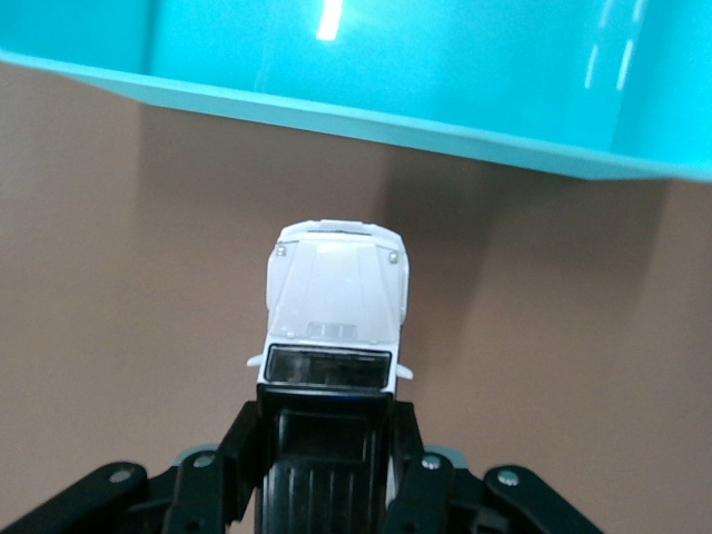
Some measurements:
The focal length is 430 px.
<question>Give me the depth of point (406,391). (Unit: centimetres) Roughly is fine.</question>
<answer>Roughly 29 cm.</answer>
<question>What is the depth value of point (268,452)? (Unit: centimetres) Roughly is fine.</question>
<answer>Roughly 14 cm.</answer>
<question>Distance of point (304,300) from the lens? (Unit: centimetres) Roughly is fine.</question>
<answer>Roughly 15 cm.</answer>
